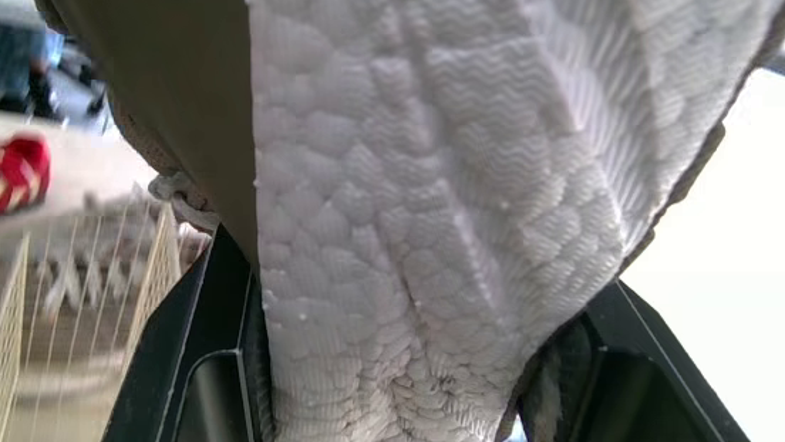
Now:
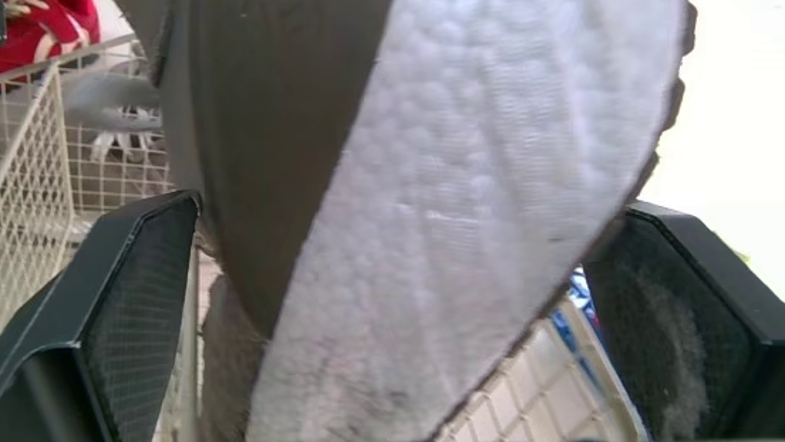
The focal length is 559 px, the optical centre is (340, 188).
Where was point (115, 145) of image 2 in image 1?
[67, 300]
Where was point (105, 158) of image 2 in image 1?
[58, 314]
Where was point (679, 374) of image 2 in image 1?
on the gripper
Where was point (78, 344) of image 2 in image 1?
on the gripper
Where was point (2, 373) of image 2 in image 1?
on the gripper
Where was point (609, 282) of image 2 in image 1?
on the gripper
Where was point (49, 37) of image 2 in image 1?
out of view
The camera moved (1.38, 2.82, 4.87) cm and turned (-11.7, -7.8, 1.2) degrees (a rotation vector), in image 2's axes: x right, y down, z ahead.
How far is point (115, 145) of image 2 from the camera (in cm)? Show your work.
In image 1: (67, 300)
Lens distortion: small
With the camera's turn undone = (67, 300) rotated by (11.7, 7.8, -1.2) degrees = (161, 186)
Parallax in x = 161 - 115 = 46 px
Pixels from centre = 161 - 340 = -179 px
Depth = (focal length * move right - pixels from centre * move ahead) / parallax = (559 * 1.38 - (-179) * 4.87) / 46 = (771.42 - (-871.73)) / 46 = 1643.15 / 46 = 35.7 cm
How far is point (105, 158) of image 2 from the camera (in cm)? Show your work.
In image 1: (58, 314)
Lens distortion: small
With the camera's turn undone = (58, 314) rotated by (11.7, 7.8, -1.2) degrees = (155, 199)
Parallax in x = 155 - 105 = 50 px
Pixels from centre = 155 - 340 = -185 px
Depth = (focal length * move right - pixels from centre * move ahead) / parallax = (559 * 1.38 - (-185) * 4.87) / 50 = (771.42 - (-900.95)) / 50 = 1672.37 / 50 = 33.4 cm
